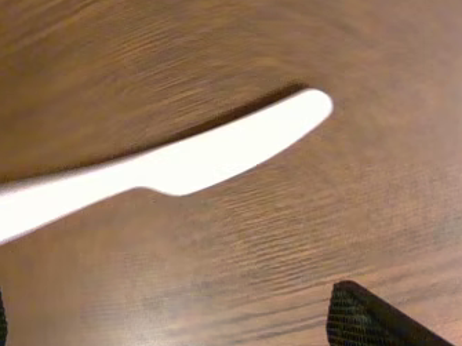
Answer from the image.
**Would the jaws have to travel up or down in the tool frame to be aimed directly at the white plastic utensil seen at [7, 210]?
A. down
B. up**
A

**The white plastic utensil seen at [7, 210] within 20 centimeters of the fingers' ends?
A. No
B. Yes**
B

